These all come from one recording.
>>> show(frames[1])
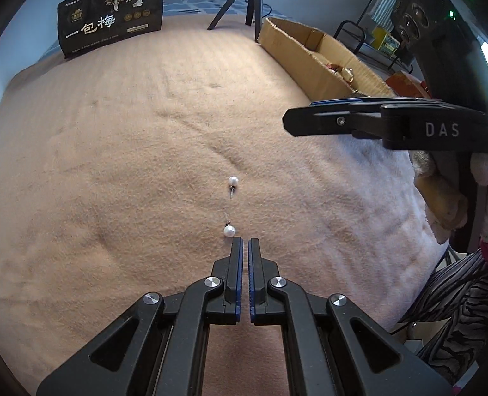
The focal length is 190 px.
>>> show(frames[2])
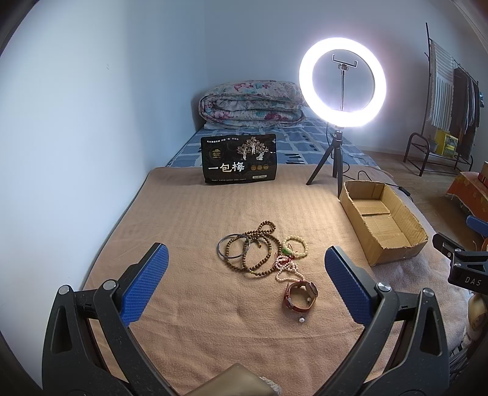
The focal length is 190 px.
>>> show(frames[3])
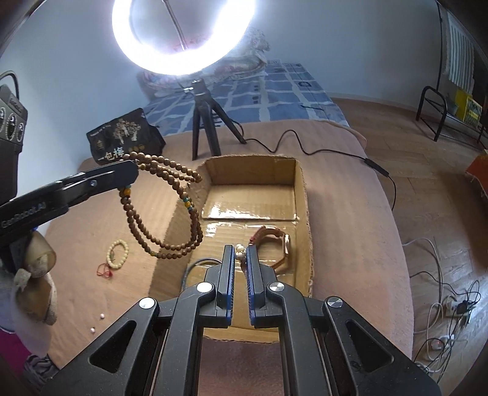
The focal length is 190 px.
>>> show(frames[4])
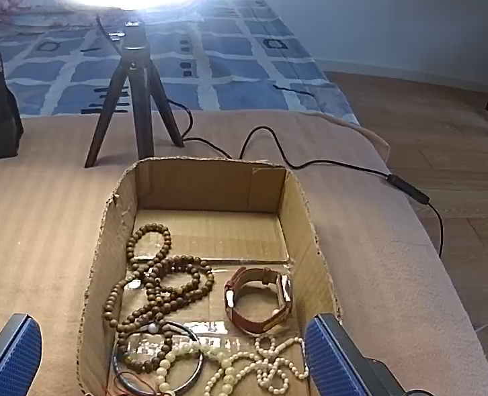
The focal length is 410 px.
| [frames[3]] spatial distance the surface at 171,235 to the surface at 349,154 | 0.389 m |
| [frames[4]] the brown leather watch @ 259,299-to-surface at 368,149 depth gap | 0.255 m |
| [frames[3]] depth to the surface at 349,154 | 0.360 m |
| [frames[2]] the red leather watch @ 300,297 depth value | 0.286 m |
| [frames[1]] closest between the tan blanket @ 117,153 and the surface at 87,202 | The surface at 87,202 |
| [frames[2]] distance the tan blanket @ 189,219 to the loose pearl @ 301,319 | 0.353 m |
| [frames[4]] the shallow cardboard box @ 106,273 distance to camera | 0.315 m |
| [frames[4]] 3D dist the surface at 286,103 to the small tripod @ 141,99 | 0.354 m |
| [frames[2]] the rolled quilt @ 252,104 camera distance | 1.136 m |
